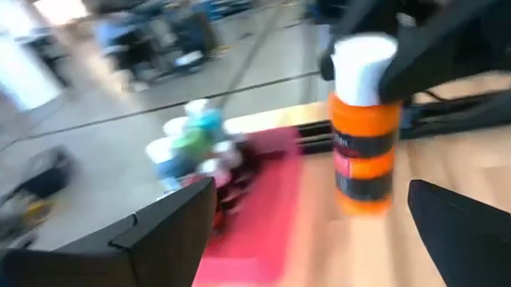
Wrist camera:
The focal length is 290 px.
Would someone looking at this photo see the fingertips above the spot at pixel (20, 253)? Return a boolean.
True
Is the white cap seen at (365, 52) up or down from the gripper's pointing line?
up
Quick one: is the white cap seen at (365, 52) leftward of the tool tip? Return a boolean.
False
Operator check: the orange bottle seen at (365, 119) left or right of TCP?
right
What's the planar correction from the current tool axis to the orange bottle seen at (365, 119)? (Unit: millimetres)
24 right, then 21 up
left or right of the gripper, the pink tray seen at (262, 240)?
left
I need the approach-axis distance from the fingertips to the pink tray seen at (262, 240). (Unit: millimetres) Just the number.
246
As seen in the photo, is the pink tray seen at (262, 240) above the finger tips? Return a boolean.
False
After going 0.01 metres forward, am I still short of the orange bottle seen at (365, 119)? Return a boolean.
True
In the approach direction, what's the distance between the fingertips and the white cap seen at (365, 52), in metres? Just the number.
0.022
